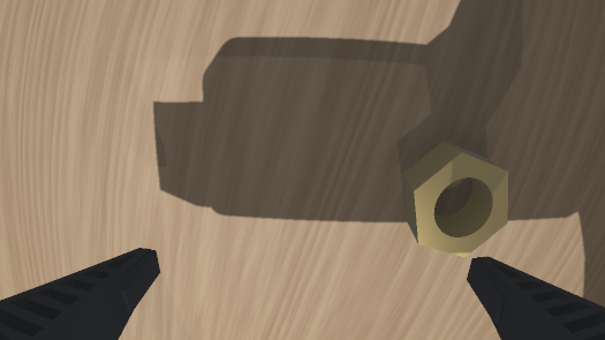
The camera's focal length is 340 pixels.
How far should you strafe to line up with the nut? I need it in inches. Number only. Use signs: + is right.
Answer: 2.6
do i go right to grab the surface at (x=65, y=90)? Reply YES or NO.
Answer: NO
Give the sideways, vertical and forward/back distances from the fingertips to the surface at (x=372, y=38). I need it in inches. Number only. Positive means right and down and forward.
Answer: (0.9, -3.0, 1.5)
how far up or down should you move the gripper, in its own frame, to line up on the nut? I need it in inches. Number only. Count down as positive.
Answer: -0.2
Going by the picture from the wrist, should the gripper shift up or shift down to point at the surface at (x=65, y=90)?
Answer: up
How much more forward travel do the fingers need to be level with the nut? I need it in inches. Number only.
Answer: 1.1
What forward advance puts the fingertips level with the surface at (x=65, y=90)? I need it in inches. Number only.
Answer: 1.7
